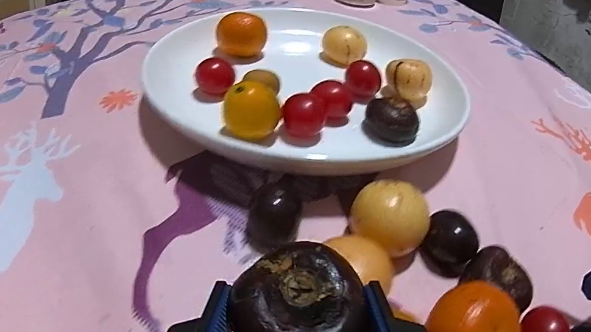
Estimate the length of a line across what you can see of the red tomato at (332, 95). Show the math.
Actual size ≈ 2.9 cm
Opposite edges: (323, 81), (346, 115)
Apparent size = √((346 − 323)² + (115 − 81)²) = 41 px
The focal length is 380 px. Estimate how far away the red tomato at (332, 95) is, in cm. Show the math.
Depth = focal length × actual size / apparent size = 380 × 2.9 / 41 = 26.9 cm
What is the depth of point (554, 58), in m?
1.296
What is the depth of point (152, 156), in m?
0.236
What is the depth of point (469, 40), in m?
0.452
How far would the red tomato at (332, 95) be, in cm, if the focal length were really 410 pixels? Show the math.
Depth = focal length × actual size / apparent size = 410 × 2.9 / 41 = 29.0 cm
